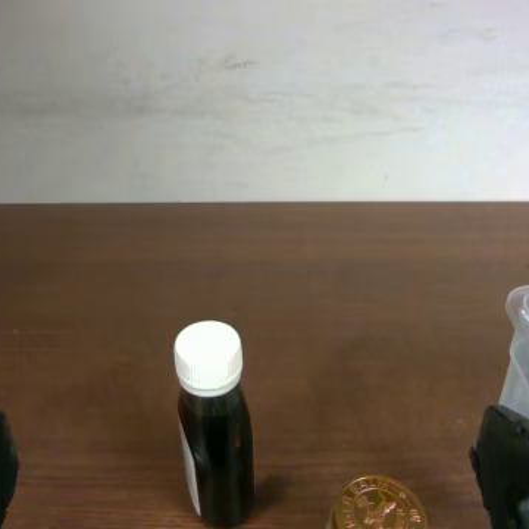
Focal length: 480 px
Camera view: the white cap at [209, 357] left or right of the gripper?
Left.
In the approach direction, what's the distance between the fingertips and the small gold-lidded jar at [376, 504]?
2.7in.
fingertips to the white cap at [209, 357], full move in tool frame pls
0.6in left, 2.1in down and 3.7in forward.
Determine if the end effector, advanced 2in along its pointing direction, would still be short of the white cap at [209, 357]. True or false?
True.
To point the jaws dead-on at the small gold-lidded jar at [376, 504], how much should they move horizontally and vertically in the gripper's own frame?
2.2in right and 4.4in down.
